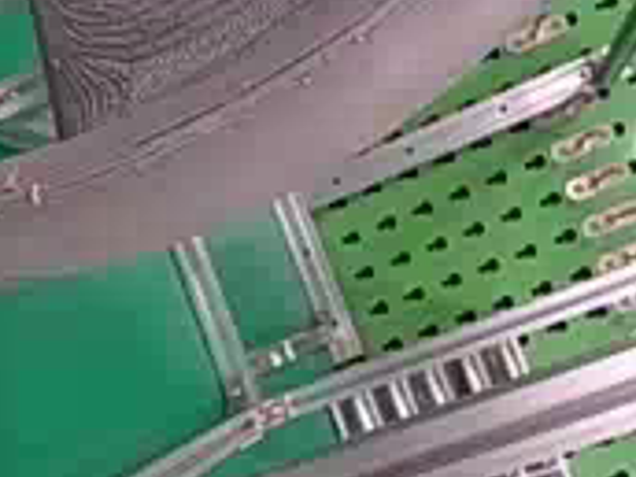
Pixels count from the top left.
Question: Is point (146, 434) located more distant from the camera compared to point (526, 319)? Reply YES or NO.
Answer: NO

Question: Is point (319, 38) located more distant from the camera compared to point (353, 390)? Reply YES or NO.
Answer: NO

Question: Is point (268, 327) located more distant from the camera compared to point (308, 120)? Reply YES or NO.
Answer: YES

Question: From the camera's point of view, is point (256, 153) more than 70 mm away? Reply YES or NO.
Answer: YES

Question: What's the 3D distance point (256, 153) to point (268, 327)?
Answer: 699 mm

